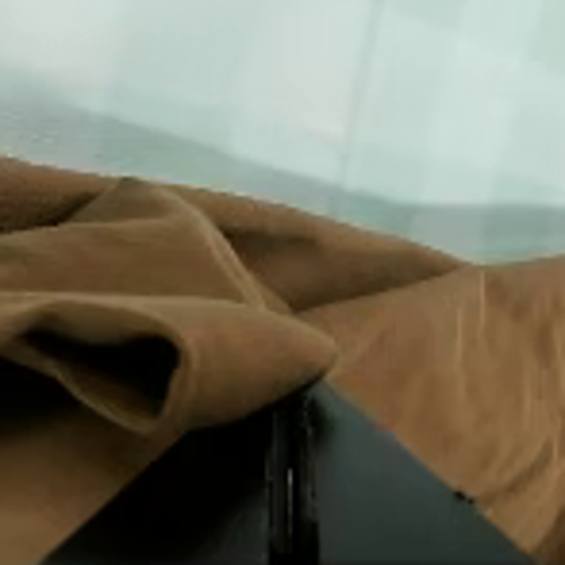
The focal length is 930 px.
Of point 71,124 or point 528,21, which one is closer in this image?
point 71,124

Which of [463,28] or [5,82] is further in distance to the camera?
[463,28]

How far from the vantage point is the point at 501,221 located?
1.087 feet

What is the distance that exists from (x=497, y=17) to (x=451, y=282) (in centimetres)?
9.0

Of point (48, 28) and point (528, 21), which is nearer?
point (48, 28)

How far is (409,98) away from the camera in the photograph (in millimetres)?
286

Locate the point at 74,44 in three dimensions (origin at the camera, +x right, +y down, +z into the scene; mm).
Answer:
(-48, -55, 212)

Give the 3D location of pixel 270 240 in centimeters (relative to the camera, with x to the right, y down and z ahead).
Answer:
(-0.3, -1.2, 25.2)

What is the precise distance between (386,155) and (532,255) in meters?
0.093

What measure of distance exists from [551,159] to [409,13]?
9.6 cm

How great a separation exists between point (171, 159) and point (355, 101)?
0.214 ft

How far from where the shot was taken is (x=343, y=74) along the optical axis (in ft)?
0.874

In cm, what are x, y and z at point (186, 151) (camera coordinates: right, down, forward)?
(-2.5, -3.4, 23.8)

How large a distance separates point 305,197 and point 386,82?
45 mm

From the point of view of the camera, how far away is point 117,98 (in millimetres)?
222

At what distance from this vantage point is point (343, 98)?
0.269 meters

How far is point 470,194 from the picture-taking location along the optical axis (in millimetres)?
316

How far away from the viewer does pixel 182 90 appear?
0.766 feet

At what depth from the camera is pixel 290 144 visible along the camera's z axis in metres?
0.260

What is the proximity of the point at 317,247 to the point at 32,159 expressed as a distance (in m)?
0.085

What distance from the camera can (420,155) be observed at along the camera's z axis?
0.969ft
